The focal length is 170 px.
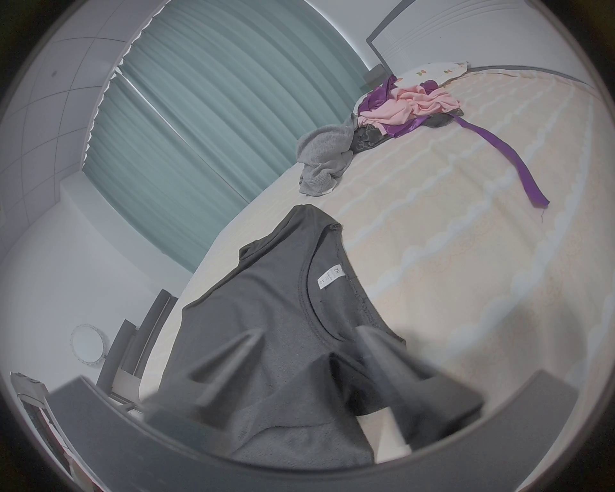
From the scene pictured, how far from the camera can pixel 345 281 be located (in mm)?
162

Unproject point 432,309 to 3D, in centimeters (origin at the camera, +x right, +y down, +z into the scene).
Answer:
(8.9, 4.5, 9.6)

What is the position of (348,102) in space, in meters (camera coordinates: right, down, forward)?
(0.375, -1.285, 1.168)

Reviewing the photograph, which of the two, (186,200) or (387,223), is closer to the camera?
(387,223)

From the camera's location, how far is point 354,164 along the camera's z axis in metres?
0.369

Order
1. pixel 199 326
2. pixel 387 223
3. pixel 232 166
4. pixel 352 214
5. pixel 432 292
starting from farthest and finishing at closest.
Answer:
1. pixel 232 166
2. pixel 199 326
3. pixel 352 214
4. pixel 387 223
5. pixel 432 292

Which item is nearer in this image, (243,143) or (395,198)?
(395,198)

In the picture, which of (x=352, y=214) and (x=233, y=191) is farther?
(x=233, y=191)

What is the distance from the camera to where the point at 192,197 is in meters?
1.577

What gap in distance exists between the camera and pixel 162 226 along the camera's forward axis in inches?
68.45

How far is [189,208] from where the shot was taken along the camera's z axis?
64.96 inches

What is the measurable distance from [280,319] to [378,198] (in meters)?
0.208

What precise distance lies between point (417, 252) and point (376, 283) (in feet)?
0.156

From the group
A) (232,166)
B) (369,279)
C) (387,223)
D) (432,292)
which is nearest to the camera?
(432,292)

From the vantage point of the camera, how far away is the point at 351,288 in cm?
15.5

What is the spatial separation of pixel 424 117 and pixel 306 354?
0.496 metres

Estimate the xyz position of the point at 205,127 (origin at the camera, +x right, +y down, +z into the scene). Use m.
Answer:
(-0.938, -1.099, 1.172)

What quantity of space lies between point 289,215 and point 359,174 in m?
0.172

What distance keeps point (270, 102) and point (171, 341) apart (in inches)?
67.92

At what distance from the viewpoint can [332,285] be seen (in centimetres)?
16.4

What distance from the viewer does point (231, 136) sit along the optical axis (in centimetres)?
126.7

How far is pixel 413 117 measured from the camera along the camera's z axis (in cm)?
29.0

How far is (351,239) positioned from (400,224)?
6.3 cm
